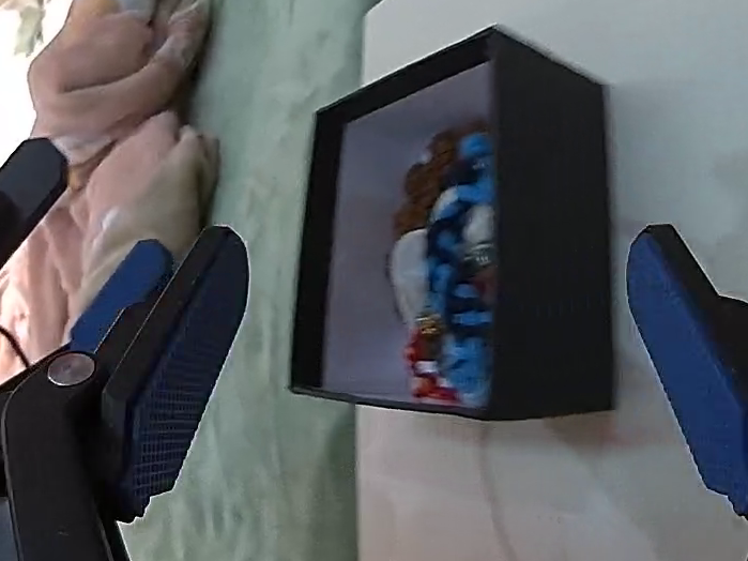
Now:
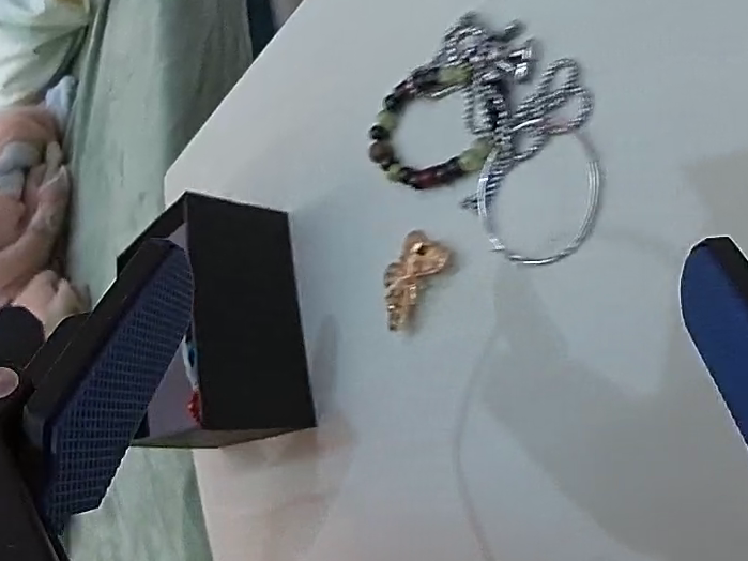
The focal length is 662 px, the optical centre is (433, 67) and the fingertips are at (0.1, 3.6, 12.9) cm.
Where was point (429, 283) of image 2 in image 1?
out of view
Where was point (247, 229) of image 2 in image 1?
[557, 96]
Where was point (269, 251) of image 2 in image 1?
[581, 132]
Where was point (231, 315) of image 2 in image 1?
[537, 222]
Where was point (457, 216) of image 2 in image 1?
out of view
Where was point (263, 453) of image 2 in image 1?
[501, 430]
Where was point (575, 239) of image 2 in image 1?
out of view
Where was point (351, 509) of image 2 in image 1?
[648, 528]
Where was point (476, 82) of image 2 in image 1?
out of view
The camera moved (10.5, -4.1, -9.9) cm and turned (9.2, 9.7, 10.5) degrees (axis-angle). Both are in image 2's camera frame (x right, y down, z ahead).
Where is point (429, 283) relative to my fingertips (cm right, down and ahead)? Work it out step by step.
Same point in image 1: out of view, so can't triangulate
Depth by eye ≈ 25.0 cm
Right of the camera ≈ -0.1 cm
Down from the camera ≈ 8.5 cm
Offset = (right, down, depth) - fingertips = (-0.1, 8.5, 25.0) - (0.1, 3.6, 12.9) = (-0.2, 4.9, 12.1) cm
Would the fingertips close on that exact spot? no
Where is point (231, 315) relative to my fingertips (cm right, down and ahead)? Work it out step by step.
Same point in image 1: (537, 222)
Lens distortion: too large to triangulate
Depth by eye ≈ 28.0 cm
Right of the camera ≈ -9.3 cm
Down from the camera ≈ 11.4 cm
Offset = (right, down, depth) - fingertips = (-9.3, 11.4, 28.0) - (0.1, 3.6, 12.9) = (-9.4, 7.8, 15.1) cm
Would the fingertips close on that exact spot? no
